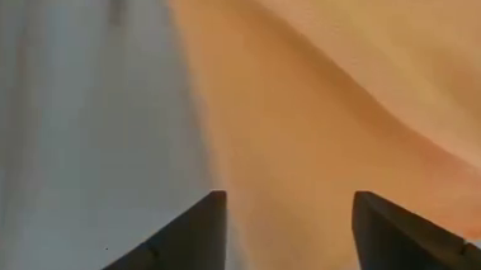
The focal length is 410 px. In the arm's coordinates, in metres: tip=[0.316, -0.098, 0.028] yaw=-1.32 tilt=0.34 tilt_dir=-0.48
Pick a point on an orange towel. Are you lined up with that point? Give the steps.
Orange towel: at (367, 13)
Spot straight below the gripper: (254, 174)
Offset right in the picture ~ 0.043 m
Offset up in the picture ~ 0.059 m
Picture right, in the arm's axes = (cos(yaw), sin(yaw)) = (cos(-1.32), sin(-1.32)) = (0.248, -0.969)
Picture up, in the arm's axes = (-sin(yaw), cos(yaw)) = (0.969, 0.248)
Move = offset right * picture right + offset up * picture up = 0.043 * (0.248, -0.969) + 0.059 * (0.969, 0.248) = (0.068, -0.027) m
Goal = tip + move = (0.316, -0.098) + (0.068, -0.027) = (0.384, -0.125) m
Distance to move = sqrt(0.068**2 + (-0.027)**2) = 0.073 m
Lined up (within 0.02 m)? 0.073 >= 0.02, so no
